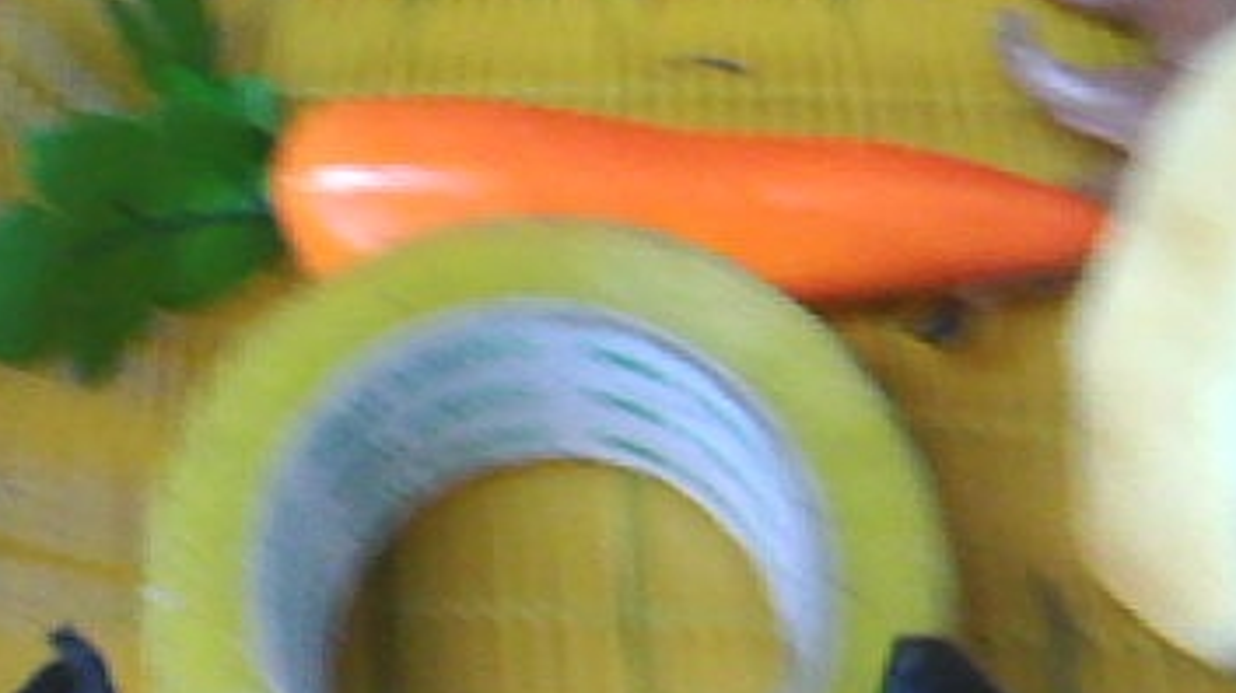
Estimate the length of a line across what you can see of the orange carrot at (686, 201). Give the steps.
Real size ≈ 14.2 cm
Edge pixels: (270, 178), (1102, 225)
Size in pixels = √((1102 - 270)² + (225 - 178)²) = 833 px
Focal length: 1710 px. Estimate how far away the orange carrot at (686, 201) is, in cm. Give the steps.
Distance = focal length · real size / size in pixels = 1710 · 14.2 / 833 = 29.2 cm
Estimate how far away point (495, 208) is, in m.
0.290
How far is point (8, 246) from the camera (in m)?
0.276
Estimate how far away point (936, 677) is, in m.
0.106
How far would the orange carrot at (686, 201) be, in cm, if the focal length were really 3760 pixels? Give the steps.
Distance = focal length · real size / size in pixels = 3760 · 14.2 / 833 = 64.1 cm
